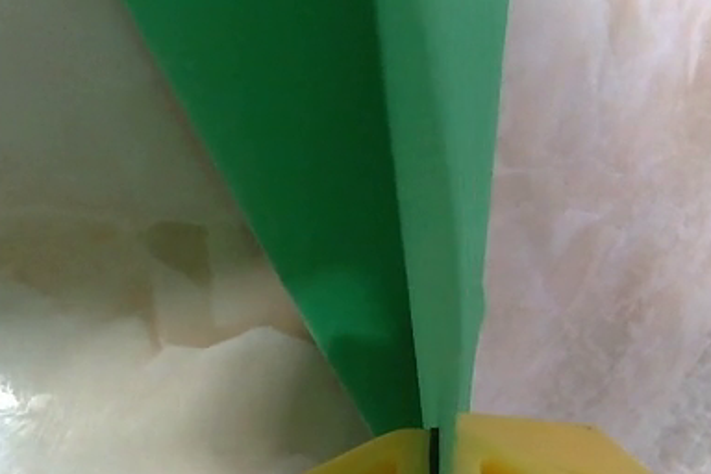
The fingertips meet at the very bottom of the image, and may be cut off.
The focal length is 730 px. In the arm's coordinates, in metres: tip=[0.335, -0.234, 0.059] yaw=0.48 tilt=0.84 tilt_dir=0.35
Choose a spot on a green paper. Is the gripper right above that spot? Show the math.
Green paper: pixel (280, 34)
Spot straight below the gripper: (239, 319)
Error right in the picture ≈ 0.011 m
Error up in the picture ≈ 0.046 m
Picture right, in the arm's axes = (cos(yaw), sin(yaw)) = (cos(0.48), sin(0.48)) = (0.887, 0.462)
Picture up, in the arm's axes = (-sin(yaw), cos(yaw)) = (-0.462, 0.887)
Move = error right * picture right + error up * picture up = 0.011 * (0.887, 0.462) + 0.046 * (-0.462, 0.887) = (-0.011, 0.046) m
New position = tip + move = (0.335, -0.234) + (-0.011, 0.046) = (0.324, -0.188) m
Distance to move = sqrt((-0.011)^2 + 0.046^2) = 0.047 m
Lined up (within 0.02 m)? 0.047 >= 0.02, so no
